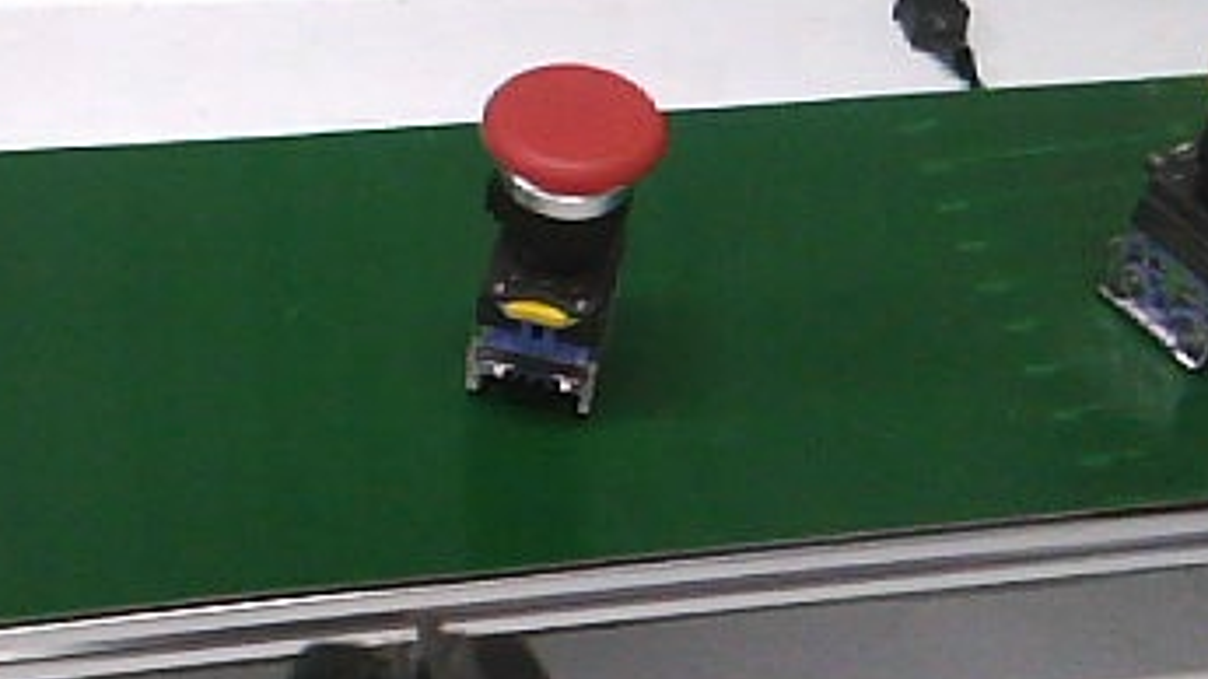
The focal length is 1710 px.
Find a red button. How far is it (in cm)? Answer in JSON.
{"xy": [575, 131], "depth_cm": 34.8}
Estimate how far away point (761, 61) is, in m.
0.608
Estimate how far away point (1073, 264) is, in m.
0.436
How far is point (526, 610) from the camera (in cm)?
37.6
